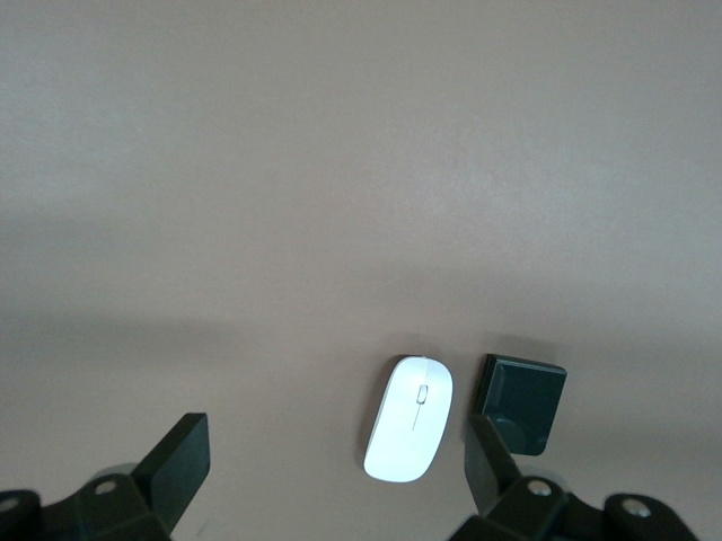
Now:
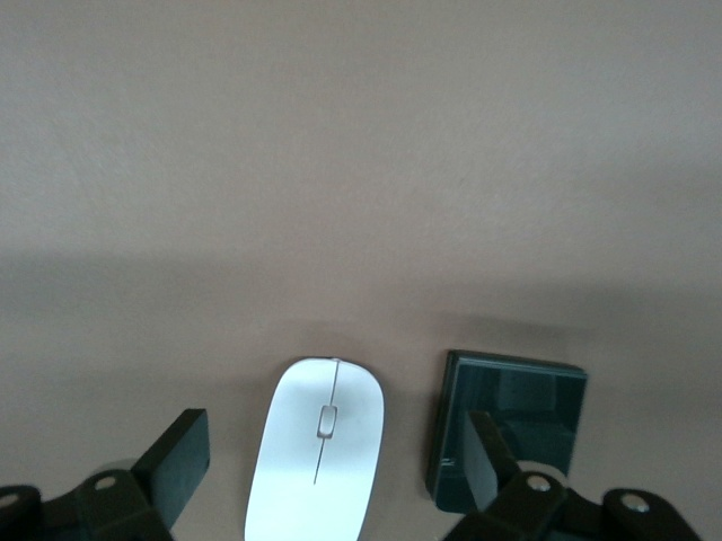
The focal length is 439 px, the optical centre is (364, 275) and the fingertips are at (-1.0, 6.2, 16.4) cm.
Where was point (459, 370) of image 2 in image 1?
[496, 366]
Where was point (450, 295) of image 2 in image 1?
[492, 321]
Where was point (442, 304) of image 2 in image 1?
[487, 325]
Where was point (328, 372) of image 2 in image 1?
[423, 366]
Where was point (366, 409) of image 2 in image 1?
[443, 388]
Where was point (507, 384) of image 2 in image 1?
[520, 377]
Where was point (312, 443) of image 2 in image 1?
[413, 407]
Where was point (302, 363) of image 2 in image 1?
[409, 360]
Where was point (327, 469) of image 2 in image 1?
[420, 421]
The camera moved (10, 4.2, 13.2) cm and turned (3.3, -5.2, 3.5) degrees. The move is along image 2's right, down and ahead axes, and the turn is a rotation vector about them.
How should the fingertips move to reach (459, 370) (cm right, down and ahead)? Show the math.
In image 1: (496, 366)
Lens distortion: small
Without the rotation = (496, 366) rotated by (-3.3, 5.2, -3.5) degrees = (549, 386)
Disparity in x = 549 - 459 = 90 px
Pixels from centre = 549 - 364 = 185 px
Depth = (focal length · move right - pixels from centre · move ahead) / disparity = (439 · 10 - 185 · 13.2) / 90 = (4390 - 2442) / 90 = 1948 / 90 = 21.6 cm
Right of the camera = (x - centre x) · depth / focal length = (459 - 364) · 21.6 / 439 = 4.7 cm
Down from the camera = (y - centre y) · depth / focal length = (370 - 275) · 21.6 / 439 = 4.7 cm
Offset = (right, down, depth) - fingertips = (4.7, 4.7, 21.6) - (-1.0, 6.2, 16.4) = (5.7, -1.5, 5.2) cm
Between the fingers? no
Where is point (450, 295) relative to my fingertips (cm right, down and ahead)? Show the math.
In image 1: (492, 321)
Lens distortion: small
Without the rotation = (492, 321) rotated by (-3.3, 5.2, -3.5) degrees = (541, 339)
Disparity in x = 541 - 450 = 91 px
Pixels from centre = 541 - 364 = 177 px
Depth = (focal length · move right - pixels from centre · move ahead) / disparity = (439 · 10 - 177 · 13.2) / 91 = (4390 - 2336.4) / 91 = 2053.6 / 91 = 22.6 cm
Right of the camera = (x - centre x) · depth / focal length = (450 - 364) · 22.6 / 439 = 4.4 cm
Down from the camera = (y - centre y) · depth / focal length = (295 - 275) · 22.6 / 439 = 1.0 cm
Offset = (right, down, depth) - fingertips = (4.4, 1.0, 22.6) - (-1.0, 6.2, 16.4) = (5.4, -5.2, 6.2) cm
Between the fingers? no
